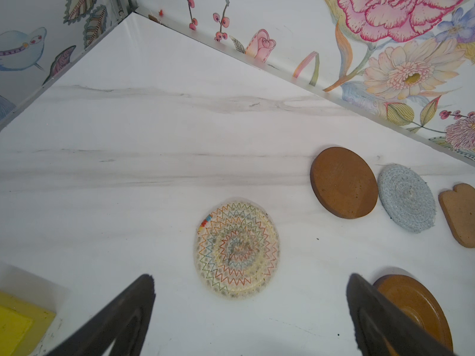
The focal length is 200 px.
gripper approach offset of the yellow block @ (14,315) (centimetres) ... 3
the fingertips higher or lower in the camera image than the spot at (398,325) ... higher
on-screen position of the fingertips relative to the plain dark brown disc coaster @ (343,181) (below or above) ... below
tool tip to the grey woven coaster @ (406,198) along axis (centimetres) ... 21
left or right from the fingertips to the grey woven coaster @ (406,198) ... right
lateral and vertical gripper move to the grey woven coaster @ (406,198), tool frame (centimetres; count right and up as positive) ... (25, -9)
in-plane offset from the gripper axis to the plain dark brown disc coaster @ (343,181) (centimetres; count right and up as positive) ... (14, -6)
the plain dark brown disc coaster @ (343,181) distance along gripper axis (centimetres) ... 20
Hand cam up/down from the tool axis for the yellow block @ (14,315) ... down
